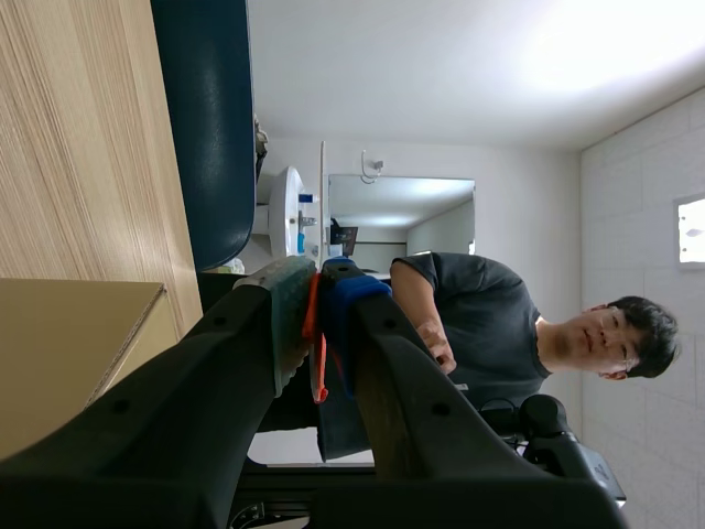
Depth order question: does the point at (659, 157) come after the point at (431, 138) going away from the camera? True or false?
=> false
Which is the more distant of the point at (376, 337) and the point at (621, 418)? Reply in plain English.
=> Probably the point at (621, 418).
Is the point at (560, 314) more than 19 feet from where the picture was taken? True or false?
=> false
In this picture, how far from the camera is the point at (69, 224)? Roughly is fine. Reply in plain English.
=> The camera is 1 foot from the point at (69, 224).
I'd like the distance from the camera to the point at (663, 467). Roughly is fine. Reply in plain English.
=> Roughly 7 feet.
